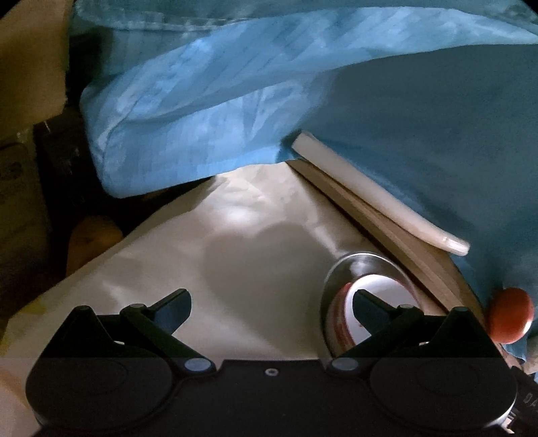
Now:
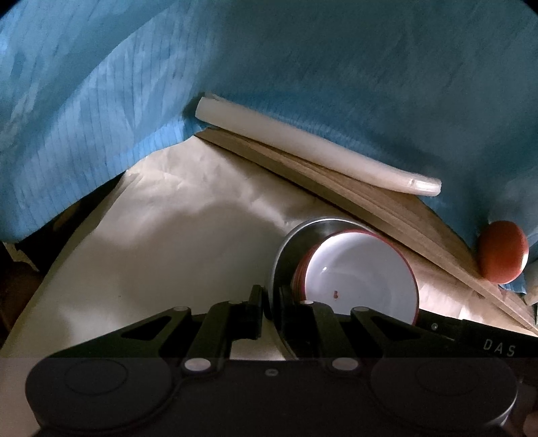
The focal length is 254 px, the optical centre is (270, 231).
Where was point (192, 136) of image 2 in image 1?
[284, 162]
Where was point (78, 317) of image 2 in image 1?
[154, 276]
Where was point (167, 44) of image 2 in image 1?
[290, 86]
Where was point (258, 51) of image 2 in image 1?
[351, 110]
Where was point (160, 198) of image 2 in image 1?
[244, 204]
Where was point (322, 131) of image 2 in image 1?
[383, 184]
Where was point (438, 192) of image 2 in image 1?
[465, 253]
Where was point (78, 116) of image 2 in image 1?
[211, 118]
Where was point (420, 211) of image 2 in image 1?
[447, 266]
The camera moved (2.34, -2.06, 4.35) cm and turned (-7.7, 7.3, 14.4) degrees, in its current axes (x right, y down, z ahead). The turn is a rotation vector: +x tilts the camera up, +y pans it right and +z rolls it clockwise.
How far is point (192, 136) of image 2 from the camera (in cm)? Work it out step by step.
Match in image 1: (284, 162)
Lens distortion: too large to triangulate
Depth by eye ≈ 18.2 cm
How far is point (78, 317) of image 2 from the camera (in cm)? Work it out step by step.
Match in image 1: (154, 276)
Lens distortion: too large to triangulate
Depth by eye ≈ 11.9 cm
